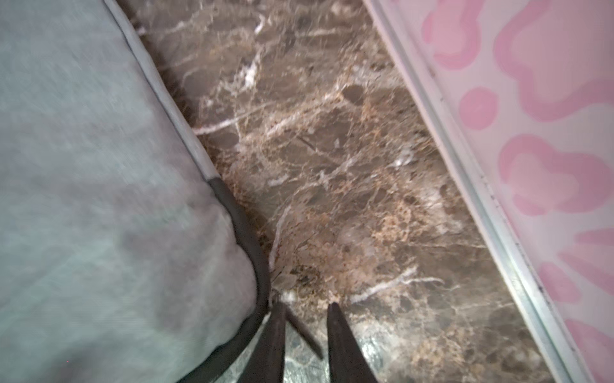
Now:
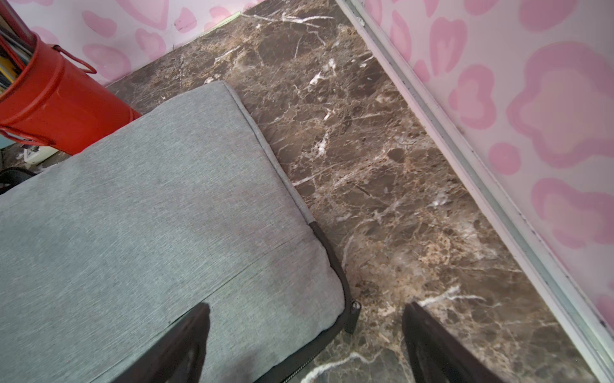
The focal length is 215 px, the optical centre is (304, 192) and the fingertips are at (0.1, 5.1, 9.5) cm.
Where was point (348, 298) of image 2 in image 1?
[263, 290]
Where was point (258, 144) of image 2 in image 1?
[128, 51]
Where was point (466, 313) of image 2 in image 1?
[421, 299]
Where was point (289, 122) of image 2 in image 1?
[201, 32]
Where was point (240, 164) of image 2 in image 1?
[89, 80]
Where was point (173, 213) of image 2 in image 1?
out of view
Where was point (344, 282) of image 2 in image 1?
[261, 267]
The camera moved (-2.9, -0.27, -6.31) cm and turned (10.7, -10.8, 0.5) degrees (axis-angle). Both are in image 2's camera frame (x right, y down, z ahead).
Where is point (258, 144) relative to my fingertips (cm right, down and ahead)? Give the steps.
In image 1: (128, 51)
Lens distortion: small
Corrected for the turn = (128, 51) rotated by (-10.7, 10.8, -0.5) degrees = (198, 116)
Parallax in x = 198 - 258 = -60 px
Pixels from centre = 198 - 304 = -106 px
Depth = (focal length * move right - pixels from centre * move ahead) / parallax = (215 * (-2.9) - (-106) * (-6.31)) / (-60) = (-623.5 - 668.86) / (-60) = -1292.36 / (-60) = 21.5 cm
Right of the camera ≈ -4.7 cm
Down from the camera ≈ -4.5 cm
Offset = (right, down, depth) - fingertips = (-4.7, -4.5, 21.5) - (0.1, 5.1, 9.5) = (-4.8, -9.6, 12.0) cm
Between the fingers? no
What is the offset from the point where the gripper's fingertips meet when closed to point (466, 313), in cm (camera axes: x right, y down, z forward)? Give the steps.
In image 1: (421, 299)
Lens distortion: small
Corrected for the turn = (421, 299) rotated by (-10.7, 10.8, -0.5) degrees = (504, 375)
Parallax in y = 375 - 313 = 62 px
Pixels from centre = 375 - 192 = 183 px
Depth = (focal length * move down - pixels from centre * move ahead) / parallax = (215 * (-0.27) - 183 * (-6.31)) / 62 = (-58.05 - (-1154.73)) / 62 = 1096.68 / 62 = 17.7 cm
Right of the camera ≈ 13.4 cm
Down from the camera ≈ 9.4 cm
Offset = (right, down, depth) - fingertips = (13.4, 9.4, 17.7) - (0.1, 5.1, 9.5) = (13.3, 4.3, 8.2) cm
Between the fingers? no
